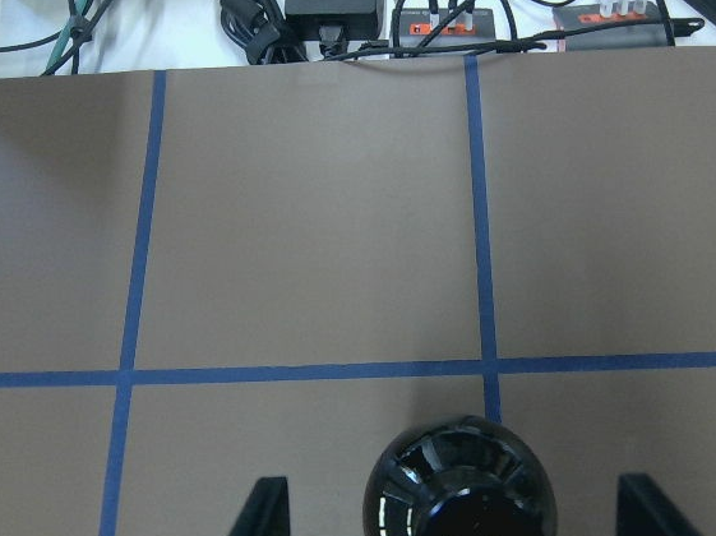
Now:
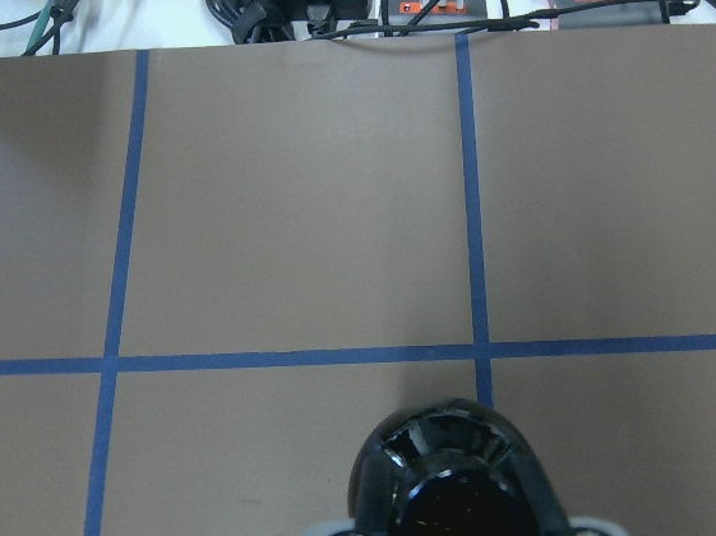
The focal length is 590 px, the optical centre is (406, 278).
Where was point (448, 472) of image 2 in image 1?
[467, 491]
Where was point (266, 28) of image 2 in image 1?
[279, 49]
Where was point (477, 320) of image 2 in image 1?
[486, 336]
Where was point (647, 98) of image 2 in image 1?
[653, 119]
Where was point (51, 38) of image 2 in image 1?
[70, 58]
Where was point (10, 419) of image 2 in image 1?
[28, 430]
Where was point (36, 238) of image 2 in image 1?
[54, 253]
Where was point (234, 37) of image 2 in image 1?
[248, 57]
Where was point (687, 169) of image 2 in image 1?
[692, 188]
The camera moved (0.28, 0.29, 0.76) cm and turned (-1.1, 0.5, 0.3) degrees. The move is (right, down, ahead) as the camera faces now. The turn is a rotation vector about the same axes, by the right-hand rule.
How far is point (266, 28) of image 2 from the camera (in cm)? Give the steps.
Same point in image 1: (279, 49)
Lens distortion: small
Corrected for the turn = (279, 49) rotated by (1.1, -0.5, -0.3) degrees = (271, 36)
Disparity in y = 36 - 28 = 8 px, too small to triangulate
Depth by eye ≈ 50.0 cm
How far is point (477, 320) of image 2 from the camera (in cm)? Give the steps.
Same point in image 1: (486, 336)
Lens distortion: small
Corrected for the turn = (486, 336) rotated by (1.1, -0.5, -0.3) degrees = (481, 324)
Disparity in x = 481 - 477 = 4 px, too small to triangulate
Depth by eye ≈ 38.1 cm
